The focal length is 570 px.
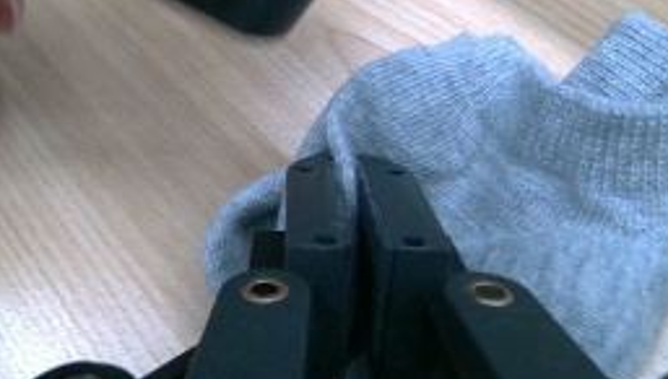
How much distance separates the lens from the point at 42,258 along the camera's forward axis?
0.391 feet

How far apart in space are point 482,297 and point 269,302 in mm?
26

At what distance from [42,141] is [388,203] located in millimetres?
97

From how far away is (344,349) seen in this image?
76 millimetres

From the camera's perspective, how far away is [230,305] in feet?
0.215

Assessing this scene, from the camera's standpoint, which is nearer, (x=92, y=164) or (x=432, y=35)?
(x=92, y=164)

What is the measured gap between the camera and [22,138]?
0.135m

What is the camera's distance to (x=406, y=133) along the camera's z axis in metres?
0.099

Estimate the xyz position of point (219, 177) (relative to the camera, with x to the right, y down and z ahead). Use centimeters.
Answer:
(-2.7, -0.3, 13.0)

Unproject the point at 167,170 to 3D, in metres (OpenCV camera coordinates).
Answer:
(-0.039, -0.005, 0.131)

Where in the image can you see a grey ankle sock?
[578,146]

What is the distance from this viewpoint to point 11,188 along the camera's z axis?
128 millimetres

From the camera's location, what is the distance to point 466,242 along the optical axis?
9.9 cm

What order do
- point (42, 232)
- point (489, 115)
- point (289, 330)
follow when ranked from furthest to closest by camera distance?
point (42, 232), point (489, 115), point (289, 330)

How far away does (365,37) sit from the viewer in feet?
0.502

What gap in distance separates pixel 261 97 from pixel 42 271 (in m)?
0.065

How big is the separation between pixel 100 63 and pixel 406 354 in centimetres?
11.7

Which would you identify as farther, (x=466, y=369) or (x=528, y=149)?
(x=528, y=149)
